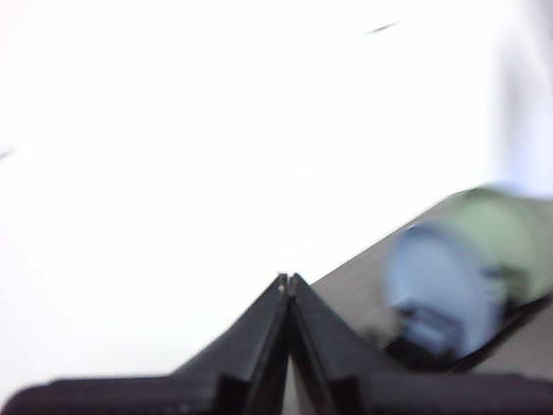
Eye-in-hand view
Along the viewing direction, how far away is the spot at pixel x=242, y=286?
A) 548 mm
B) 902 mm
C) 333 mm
B
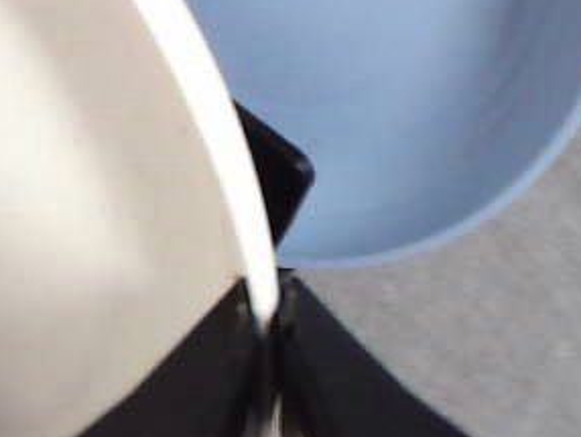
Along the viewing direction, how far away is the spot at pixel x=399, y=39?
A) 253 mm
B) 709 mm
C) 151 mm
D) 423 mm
A
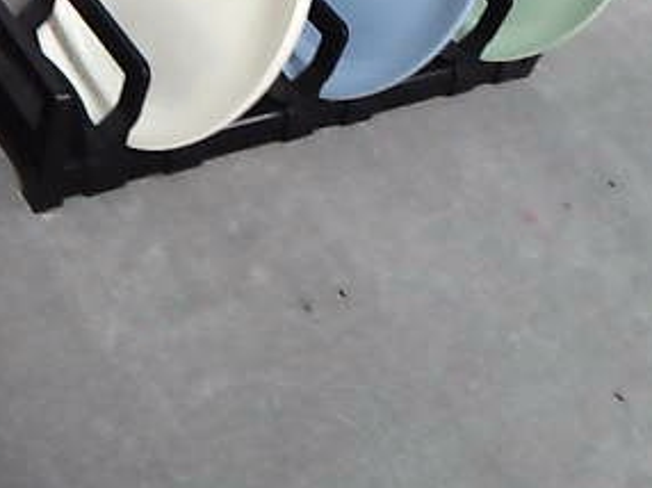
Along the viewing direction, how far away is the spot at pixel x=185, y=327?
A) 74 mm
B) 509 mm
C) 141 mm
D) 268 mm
B
